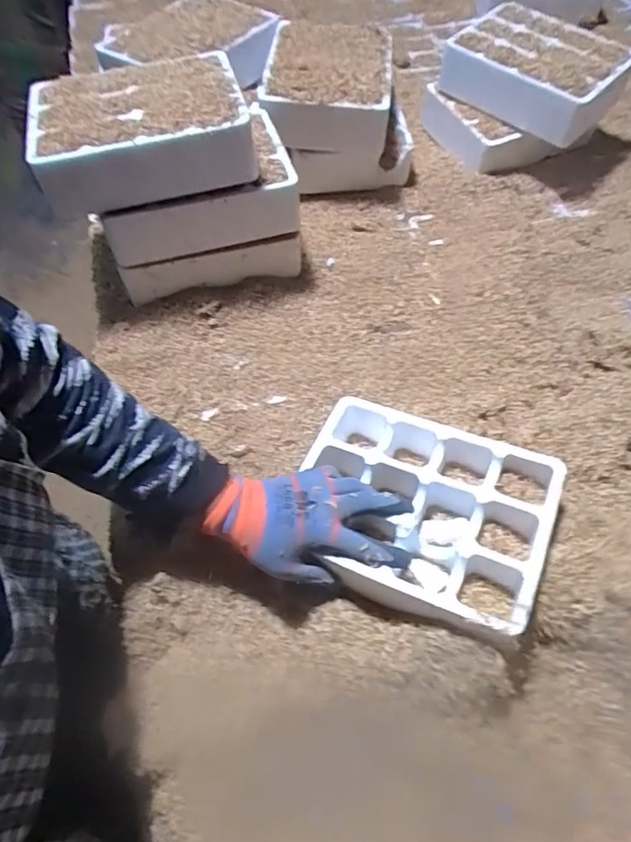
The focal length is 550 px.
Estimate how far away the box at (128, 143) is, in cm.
66.1
